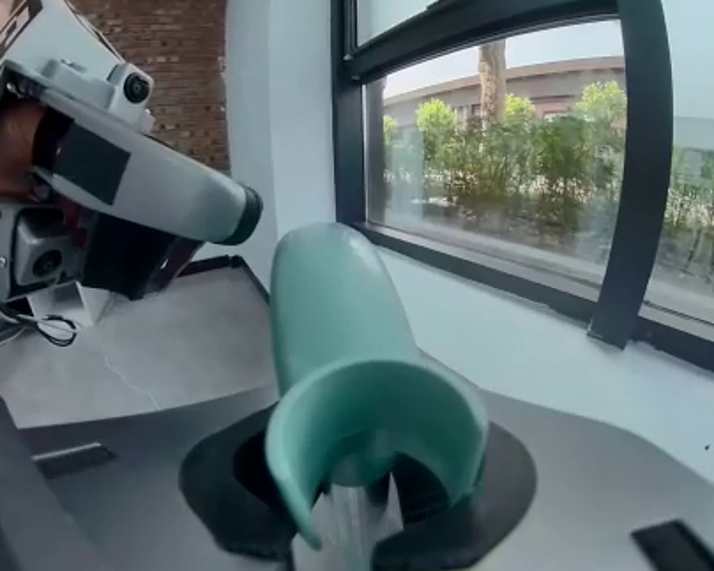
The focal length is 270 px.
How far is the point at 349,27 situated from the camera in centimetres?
70.1

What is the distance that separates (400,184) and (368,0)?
72.0 cm

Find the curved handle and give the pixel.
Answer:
(343, 357)

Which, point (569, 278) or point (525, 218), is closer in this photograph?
point (569, 278)

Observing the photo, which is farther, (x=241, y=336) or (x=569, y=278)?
(x=241, y=336)

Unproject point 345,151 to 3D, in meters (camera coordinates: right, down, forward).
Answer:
(-0.047, -0.512, 0.936)

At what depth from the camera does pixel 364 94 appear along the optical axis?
88.4 cm

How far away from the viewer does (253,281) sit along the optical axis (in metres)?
1.64

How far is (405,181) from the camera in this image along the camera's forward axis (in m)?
0.89

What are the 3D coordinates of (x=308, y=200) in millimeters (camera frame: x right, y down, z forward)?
(-188, -319, 971)

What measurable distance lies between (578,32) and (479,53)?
26.1 centimetres

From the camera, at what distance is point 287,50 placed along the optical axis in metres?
0.70

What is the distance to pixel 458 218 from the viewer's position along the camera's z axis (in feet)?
2.46

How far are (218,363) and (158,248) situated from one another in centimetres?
102.8

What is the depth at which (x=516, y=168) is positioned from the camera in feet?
1.80

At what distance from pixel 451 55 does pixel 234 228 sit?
0.83 meters

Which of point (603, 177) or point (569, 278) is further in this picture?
point (569, 278)

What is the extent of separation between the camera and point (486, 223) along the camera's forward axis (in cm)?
67.6
